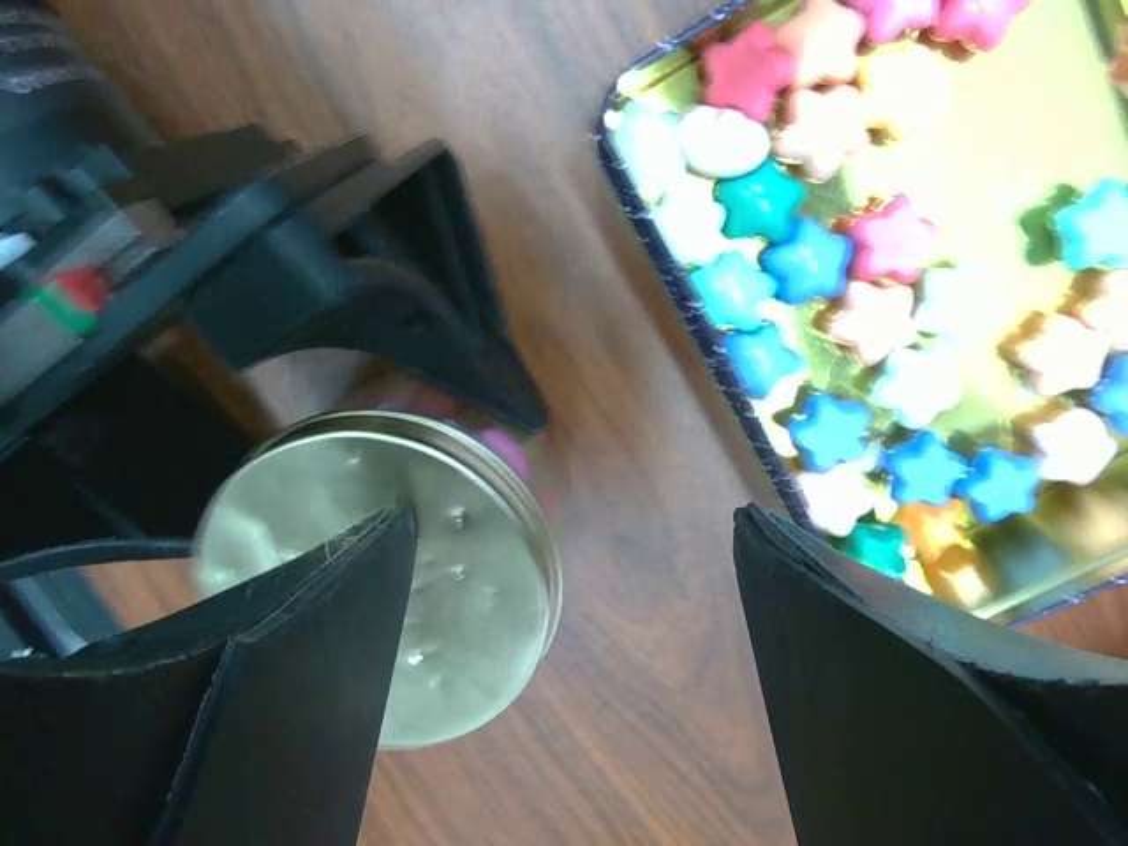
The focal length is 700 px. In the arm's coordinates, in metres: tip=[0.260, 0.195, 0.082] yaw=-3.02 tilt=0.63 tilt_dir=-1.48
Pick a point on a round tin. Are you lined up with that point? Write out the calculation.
Round tin: pixel (483, 607)
Going straight down, the gripper lands at: (569, 431)
Offset right in the picture ≈ -0.020 m
Offset up in the picture ≈ -0.023 m
Picture right, in the arm's axes = (cos(yaw), sin(yaw)) = (cos(-3.02), sin(-3.02)) = (-0.993, -0.121)
Picture up, in the arm's axes = (-sin(yaw), cos(yaw)) = (0.121, -0.993)
Move = offset right × picture right + offset up × picture up = -0.020 × (-0.993, -0.121) + (-0.023) × (0.121, -0.993) = (0.017, 0.025) m
Goal = tip + move = (0.260, 0.195) + (0.017, 0.025) = (0.277, 0.220) m
Length of the move = √(0.017² + 0.025²) = 0.030 m
Lined up (within 0.02 m)? 0.030 ≥ 0.02, so no
